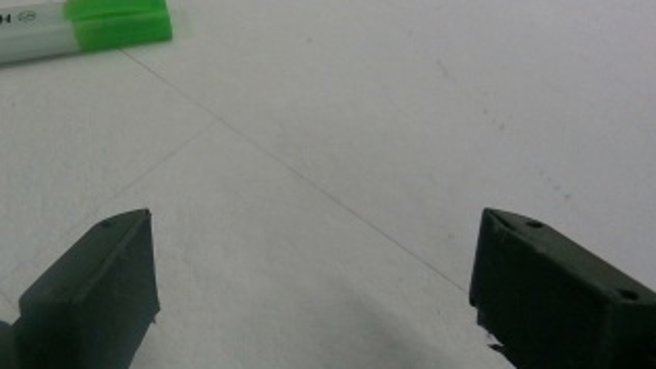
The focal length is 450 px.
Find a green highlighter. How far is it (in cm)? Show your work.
Position in the image: (11, 32)
Opposite edges: (7, 10), (14, 61)
Span in pixels = √((14 − 7)² + (61 − 10)²) = 51 px
Real span ≈ 2.1 cm
Depth = focal length × real span ÷ span in pixels = 450 × 2.1 ÷ 51 = 18.5 cm
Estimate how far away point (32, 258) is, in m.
0.14
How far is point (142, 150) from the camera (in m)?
0.17
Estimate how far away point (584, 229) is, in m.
0.15
